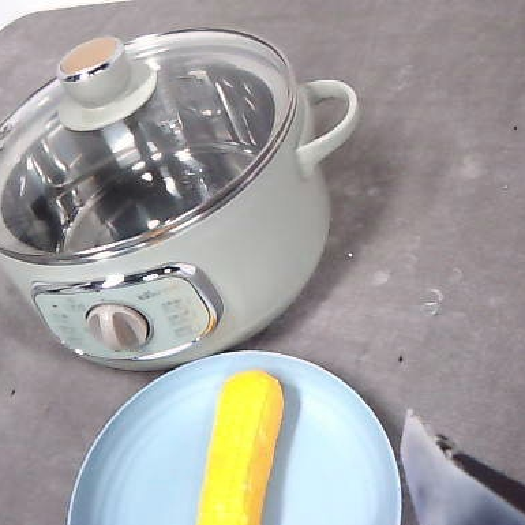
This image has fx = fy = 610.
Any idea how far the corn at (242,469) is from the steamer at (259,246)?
136 millimeters

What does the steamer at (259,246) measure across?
235 millimeters

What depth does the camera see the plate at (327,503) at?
356 millimeters

